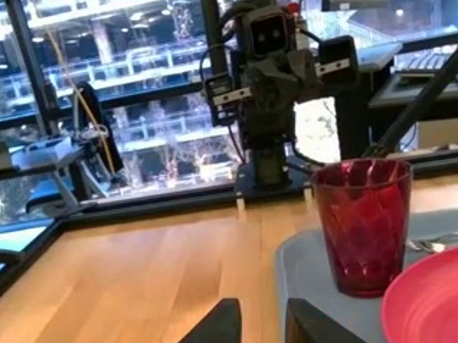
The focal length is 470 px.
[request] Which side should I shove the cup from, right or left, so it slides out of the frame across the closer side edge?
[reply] left
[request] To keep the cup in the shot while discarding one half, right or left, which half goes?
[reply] left
